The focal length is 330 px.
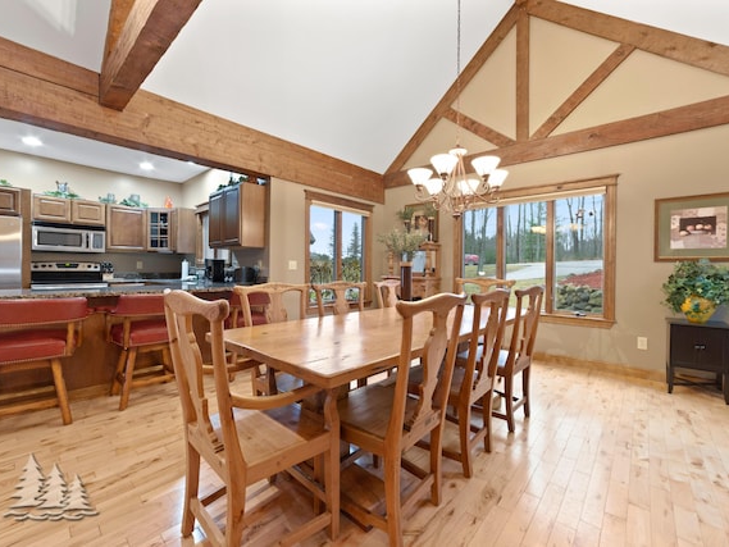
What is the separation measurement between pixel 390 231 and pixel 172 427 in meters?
3.89

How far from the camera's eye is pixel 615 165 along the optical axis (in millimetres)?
3445

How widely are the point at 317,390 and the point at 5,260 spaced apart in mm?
5069

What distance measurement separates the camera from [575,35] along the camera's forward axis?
3.63m

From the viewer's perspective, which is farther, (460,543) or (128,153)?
(128,153)

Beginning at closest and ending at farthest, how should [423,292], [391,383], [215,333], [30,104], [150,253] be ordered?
[215,333], [391,383], [30,104], [423,292], [150,253]

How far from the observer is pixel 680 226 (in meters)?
3.08

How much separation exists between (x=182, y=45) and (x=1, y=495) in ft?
10.5

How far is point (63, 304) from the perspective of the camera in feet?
7.88

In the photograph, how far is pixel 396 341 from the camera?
169cm

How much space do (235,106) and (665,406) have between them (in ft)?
15.9

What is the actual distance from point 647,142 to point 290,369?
13.5 feet

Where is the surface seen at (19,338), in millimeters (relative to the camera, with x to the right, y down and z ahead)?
(-2288, 437, 2371)

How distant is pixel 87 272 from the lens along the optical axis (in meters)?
5.57

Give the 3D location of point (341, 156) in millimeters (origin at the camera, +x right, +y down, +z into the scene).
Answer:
(-309, -1646, 4758)

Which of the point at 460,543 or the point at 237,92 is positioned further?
the point at 237,92

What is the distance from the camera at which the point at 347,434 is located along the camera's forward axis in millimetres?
1433

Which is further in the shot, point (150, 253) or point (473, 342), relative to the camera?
point (150, 253)

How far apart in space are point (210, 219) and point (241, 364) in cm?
320

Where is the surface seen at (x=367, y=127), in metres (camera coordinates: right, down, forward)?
(0.05, -1.98, 4.56)

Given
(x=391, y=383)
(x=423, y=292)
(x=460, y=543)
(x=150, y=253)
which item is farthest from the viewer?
(x=150, y=253)

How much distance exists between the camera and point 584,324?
12.0ft

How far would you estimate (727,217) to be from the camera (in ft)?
9.40
